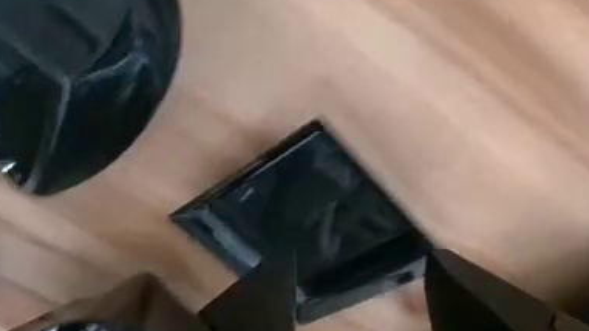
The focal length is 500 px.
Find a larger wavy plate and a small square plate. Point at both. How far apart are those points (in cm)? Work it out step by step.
Larger wavy plate: at (48, 42), depth ≈ 10.6 cm
Small square plate: at (303, 218), depth ≈ 14.9 cm
Difference in the image plane ≈ 6.7 cm
Depth difference = 14.9 - 10.6 = 4.3 cm
Straight-line distance = √(difference in the image plane² + depth difference²) = √(6.7² + 4.3²) = 8.0 cm
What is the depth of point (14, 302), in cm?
22.4
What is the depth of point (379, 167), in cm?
15.1
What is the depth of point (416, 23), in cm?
12.2
